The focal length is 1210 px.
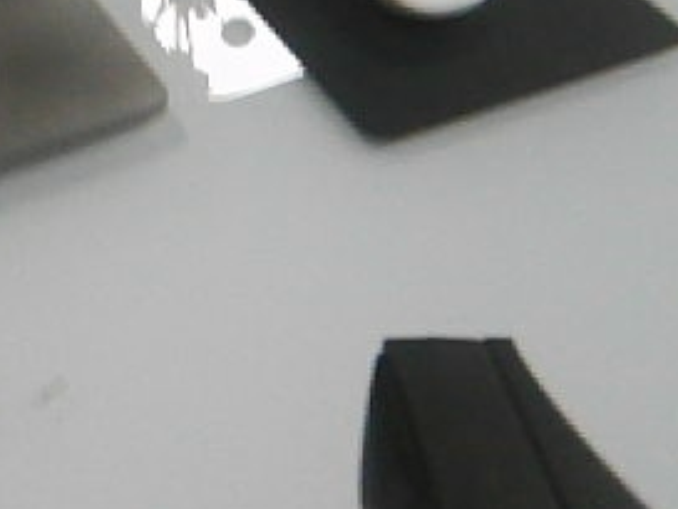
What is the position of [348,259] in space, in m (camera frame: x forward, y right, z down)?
(0.422, 0.003, 0.002)

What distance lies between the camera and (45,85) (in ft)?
1.454

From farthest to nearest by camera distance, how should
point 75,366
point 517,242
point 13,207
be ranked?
1. point 517,242
2. point 13,207
3. point 75,366

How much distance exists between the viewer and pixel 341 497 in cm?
36.0

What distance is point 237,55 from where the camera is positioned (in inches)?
19.16

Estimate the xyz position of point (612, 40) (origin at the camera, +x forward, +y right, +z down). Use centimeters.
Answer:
(52.6, 11.4, -9.0)

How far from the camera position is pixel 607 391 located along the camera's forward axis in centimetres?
40.2

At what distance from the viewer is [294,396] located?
0.379m

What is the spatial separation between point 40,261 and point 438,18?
0.695 feet

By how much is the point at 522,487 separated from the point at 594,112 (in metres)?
0.416

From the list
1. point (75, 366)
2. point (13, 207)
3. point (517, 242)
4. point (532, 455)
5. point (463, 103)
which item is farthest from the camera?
point (463, 103)

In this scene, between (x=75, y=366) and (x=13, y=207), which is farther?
(x=13, y=207)

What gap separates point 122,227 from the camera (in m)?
0.414

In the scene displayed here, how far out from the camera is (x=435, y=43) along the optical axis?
50.6 cm

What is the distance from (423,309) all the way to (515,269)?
0.039 m

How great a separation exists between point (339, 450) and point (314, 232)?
0.286 ft

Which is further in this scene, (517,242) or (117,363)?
(517,242)

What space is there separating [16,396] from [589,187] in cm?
22.4

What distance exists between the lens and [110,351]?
0.379 metres

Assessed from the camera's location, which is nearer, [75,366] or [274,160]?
[75,366]

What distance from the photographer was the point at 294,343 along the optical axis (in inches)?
15.49

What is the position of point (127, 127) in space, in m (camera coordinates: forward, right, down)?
(0.447, -0.078, -0.047)

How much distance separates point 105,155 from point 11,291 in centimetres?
7.2
